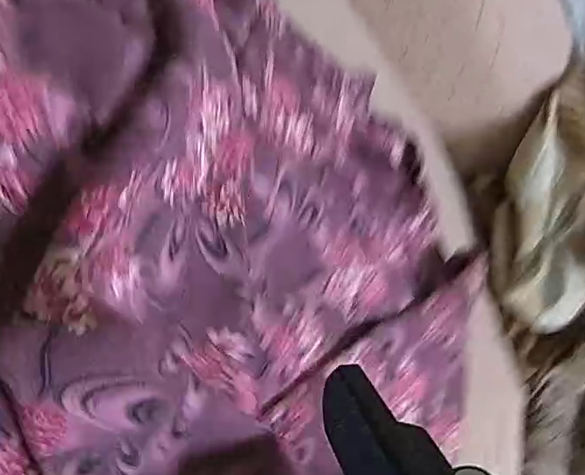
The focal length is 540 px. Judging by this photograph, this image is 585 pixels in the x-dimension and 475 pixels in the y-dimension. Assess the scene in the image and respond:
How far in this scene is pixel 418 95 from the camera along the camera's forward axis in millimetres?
585

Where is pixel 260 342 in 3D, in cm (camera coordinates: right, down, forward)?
(-1.5, 5.1, 26.2)

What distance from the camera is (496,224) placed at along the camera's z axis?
64.2cm

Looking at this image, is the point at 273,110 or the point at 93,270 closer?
the point at 93,270

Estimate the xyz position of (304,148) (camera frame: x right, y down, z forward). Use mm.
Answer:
(8, -55, 332)

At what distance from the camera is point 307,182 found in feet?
1.065

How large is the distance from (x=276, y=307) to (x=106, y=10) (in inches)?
6.63

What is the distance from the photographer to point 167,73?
20.3 centimetres

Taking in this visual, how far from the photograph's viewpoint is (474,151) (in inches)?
25.39

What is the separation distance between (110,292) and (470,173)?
59.1cm

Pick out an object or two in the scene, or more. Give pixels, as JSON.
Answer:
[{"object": "purple floral garment", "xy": [164, 251]}]

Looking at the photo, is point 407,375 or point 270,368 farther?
point 407,375

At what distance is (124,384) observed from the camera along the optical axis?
0.551 ft

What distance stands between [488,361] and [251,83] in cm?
49.3

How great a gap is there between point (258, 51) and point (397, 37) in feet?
0.926

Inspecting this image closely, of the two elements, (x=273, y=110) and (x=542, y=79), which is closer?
(x=273, y=110)

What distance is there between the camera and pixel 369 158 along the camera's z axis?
386 mm

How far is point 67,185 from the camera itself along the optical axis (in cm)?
17.0
